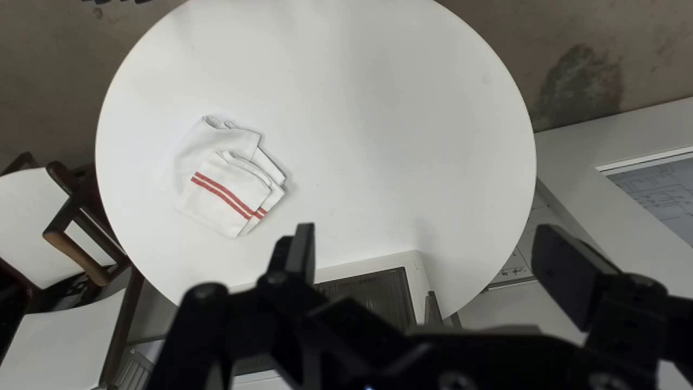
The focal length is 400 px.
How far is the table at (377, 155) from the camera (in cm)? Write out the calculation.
Real size ≈ 84.4 cm
Edge pixels: (96, 142), (536, 163)
Size in pixels = sqrt((536 - 96)^2 + (163 - 142)^2) = 441 px
Depth = focal length * real size / size in pixels = 400 * 84.4 / 441 = 76.6 cm
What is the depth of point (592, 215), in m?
1.026
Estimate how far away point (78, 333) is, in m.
1.298
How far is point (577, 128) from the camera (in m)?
1.350
